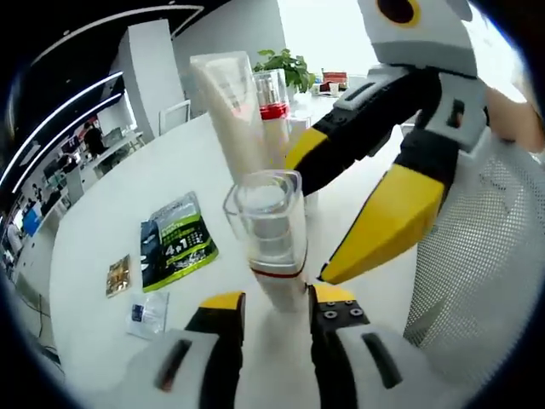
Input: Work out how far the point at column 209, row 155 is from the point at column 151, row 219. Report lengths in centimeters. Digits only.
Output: 22.6
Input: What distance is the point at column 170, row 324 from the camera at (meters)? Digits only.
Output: 0.128
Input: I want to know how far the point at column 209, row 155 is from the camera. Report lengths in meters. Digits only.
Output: 0.421
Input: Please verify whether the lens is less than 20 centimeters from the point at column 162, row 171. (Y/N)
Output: N
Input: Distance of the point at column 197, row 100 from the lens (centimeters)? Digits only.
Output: 278.4
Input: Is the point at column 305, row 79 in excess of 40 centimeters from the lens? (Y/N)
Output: Y
